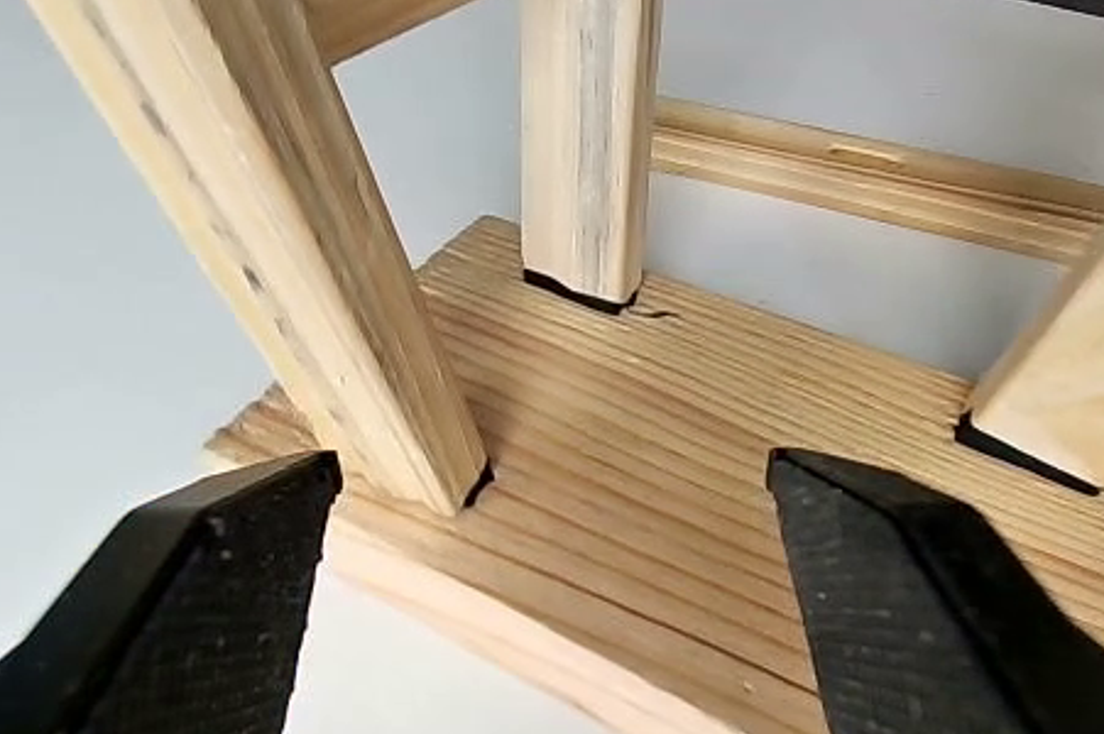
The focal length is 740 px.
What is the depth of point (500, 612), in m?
0.16
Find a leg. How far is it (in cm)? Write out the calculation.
Pixel: (593, 6)
Endpoints: (521, 36), (658, 46)
Size in the image = √((658 − 521)² + (46 − 36)²) = 137 px
Real size ≈ 3.8 cm
Distance from the camera = focal length × real size / size in the image = 740 × 3.8 / 137 = 20.5 cm
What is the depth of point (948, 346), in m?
0.27
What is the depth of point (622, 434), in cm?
19.7
